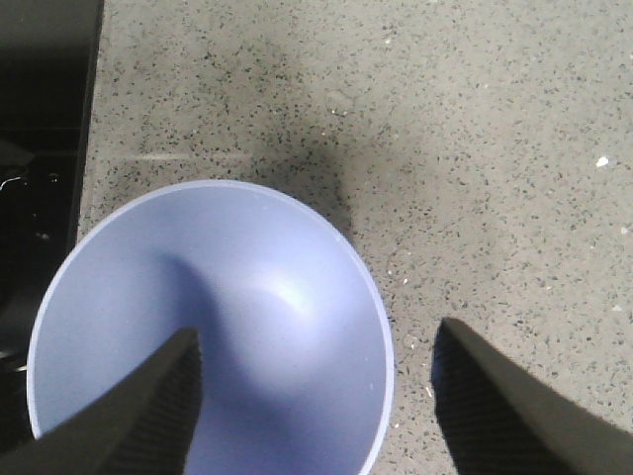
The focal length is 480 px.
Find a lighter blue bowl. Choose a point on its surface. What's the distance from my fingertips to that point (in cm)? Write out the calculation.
Where the fingertips would meet: pixel (323, 358), depth ~ 11.7 cm
Lighter blue bowl: pixel (229, 259), depth ~ 25.4 cm
Forward = object depth - fingertip depth = 25.4 - 11.7 = 13.7 cm
Right of the fingertips ~ -4.8 cm
Down from the fingertips ~ -1.5 cm
Straight-line distance = sqrt(forward**2 + right**2 + down**2) = sqrt(13.7**2 + (-4.8)**2 + (-1.5)**2) = 14.6 cm
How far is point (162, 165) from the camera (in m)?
0.287
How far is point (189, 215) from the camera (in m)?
0.221
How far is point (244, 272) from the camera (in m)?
0.256
